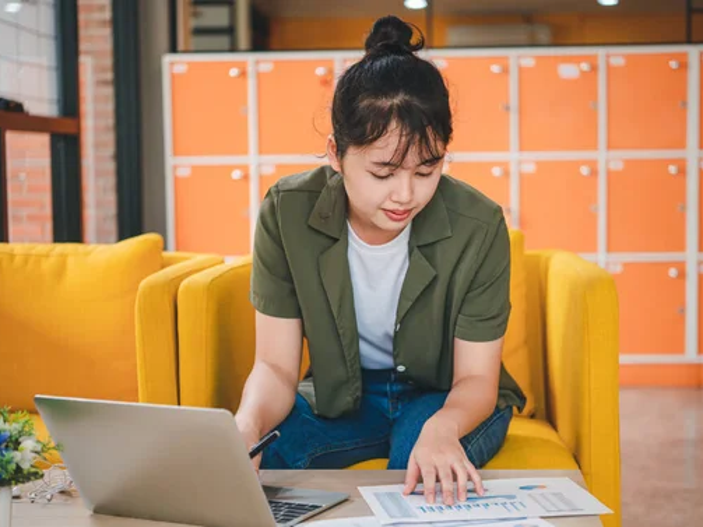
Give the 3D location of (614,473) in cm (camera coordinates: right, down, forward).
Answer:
(49, 39, 182)

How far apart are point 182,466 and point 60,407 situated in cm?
15

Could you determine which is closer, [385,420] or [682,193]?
[385,420]

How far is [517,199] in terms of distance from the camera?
4.76 metres

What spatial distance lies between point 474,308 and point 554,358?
1.87 ft

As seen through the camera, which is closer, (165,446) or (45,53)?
(165,446)

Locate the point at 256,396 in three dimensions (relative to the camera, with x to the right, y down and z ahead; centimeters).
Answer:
(-15, 21, 154)

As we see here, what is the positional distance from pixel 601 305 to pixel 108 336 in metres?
1.18

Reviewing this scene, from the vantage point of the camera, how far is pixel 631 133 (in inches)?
186

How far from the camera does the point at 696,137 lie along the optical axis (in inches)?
185

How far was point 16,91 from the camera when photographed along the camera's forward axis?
12.1 ft

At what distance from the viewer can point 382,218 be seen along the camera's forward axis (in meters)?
1.47

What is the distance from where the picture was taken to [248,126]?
4812mm

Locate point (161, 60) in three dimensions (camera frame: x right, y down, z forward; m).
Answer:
(-0.96, -1.03, 5.02)

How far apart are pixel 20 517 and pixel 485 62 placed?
390cm

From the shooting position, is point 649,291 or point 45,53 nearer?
point 45,53

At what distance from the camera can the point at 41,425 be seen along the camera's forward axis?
2.19 meters

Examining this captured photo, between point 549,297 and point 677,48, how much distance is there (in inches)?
118

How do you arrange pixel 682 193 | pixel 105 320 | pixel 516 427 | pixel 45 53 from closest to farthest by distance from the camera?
pixel 516 427 < pixel 105 320 < pixel 45 53 < pixel 682 193

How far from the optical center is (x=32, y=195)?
12.8ft

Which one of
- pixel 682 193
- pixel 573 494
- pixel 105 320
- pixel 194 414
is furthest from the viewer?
pixel 682 193

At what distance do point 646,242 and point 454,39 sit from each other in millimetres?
1376

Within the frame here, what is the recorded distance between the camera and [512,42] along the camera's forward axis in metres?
4.93
